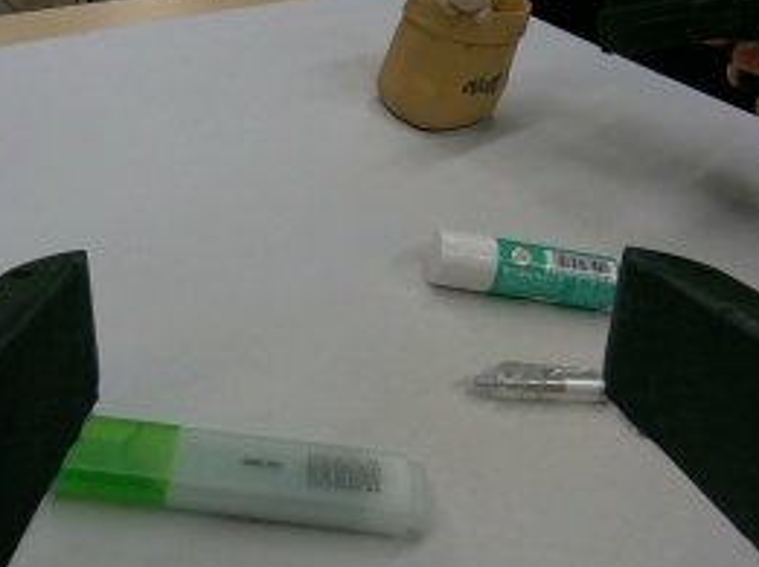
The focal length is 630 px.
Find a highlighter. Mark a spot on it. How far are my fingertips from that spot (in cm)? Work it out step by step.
Where the fingertips would meet: at (355, 277), depth ≈ 11.4 cm
Highlighter: at (248, 469), depth ≈ 19.5 cm
Forward = object depth - fingertip depth = 19.5 - 11.4 = 8.1 cm
Right of the fingertips ≈ -2.6 cm
Down from the fingertips ≈ 6.5 cm
Distance = √(forward² + right² + down²) = √(8.1² + (-2.6)² + 6.5²) = 10.7 cm
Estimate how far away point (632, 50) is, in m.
0.341
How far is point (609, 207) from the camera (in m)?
0.367
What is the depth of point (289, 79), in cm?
43.5
